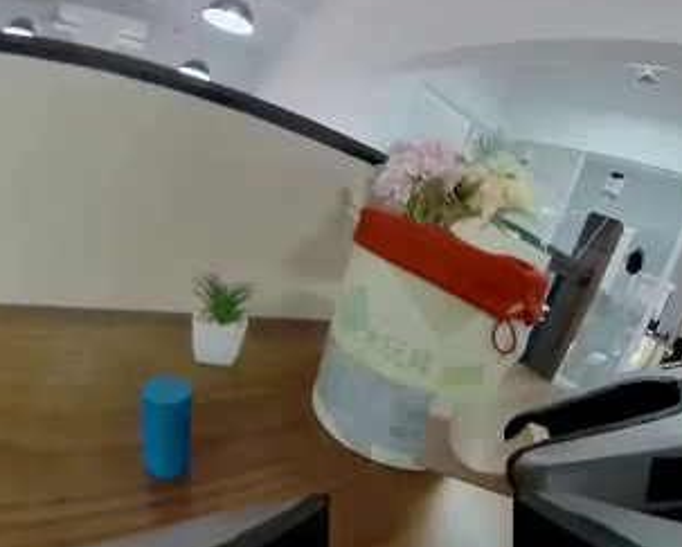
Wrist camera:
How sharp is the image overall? Slightly blurry and low in detail
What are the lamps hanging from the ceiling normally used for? Lighting the room
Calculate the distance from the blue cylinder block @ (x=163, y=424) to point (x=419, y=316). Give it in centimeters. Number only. 18.0
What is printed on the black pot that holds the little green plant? The little green plant's pot is white, not black, and no print can be seen on it.
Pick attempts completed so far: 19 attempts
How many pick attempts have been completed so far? 19 pick attempts have been completed so far.
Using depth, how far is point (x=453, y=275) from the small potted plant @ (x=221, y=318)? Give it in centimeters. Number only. 23.9
